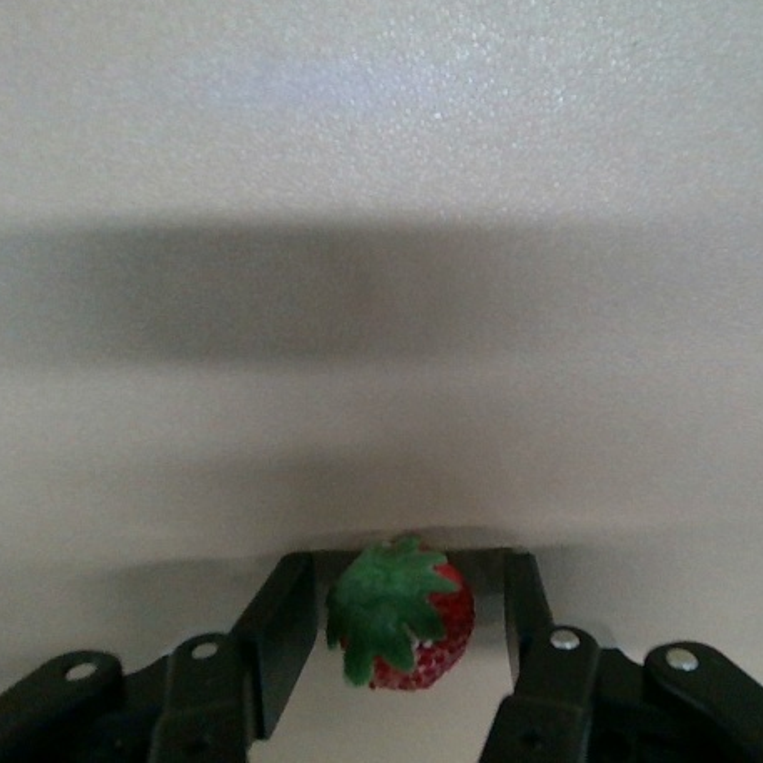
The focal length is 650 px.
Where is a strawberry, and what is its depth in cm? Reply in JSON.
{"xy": [399, 605], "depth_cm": 13.7}
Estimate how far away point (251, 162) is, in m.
0.124
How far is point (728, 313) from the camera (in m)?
0.140
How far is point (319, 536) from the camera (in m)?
0.149
